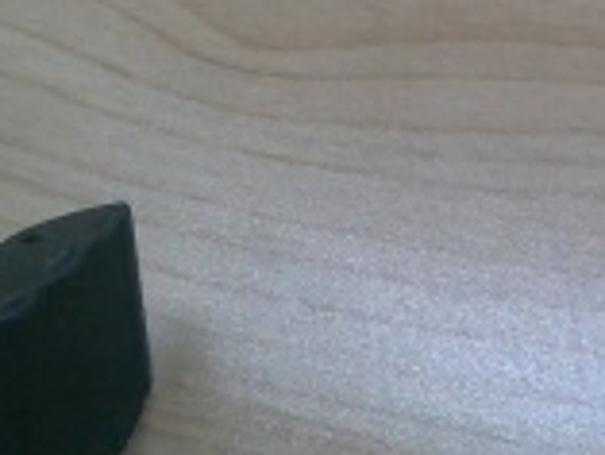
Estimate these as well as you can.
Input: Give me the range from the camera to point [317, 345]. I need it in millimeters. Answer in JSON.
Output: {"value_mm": 103}
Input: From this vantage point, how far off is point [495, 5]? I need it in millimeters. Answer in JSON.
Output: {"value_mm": 120}
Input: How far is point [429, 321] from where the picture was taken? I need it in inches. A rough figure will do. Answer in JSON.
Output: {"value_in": 4}
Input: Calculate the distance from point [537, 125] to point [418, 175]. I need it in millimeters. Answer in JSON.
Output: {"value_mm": 18}
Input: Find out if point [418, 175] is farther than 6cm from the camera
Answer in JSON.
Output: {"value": true}
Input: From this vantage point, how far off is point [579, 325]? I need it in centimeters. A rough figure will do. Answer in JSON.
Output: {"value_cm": 10}
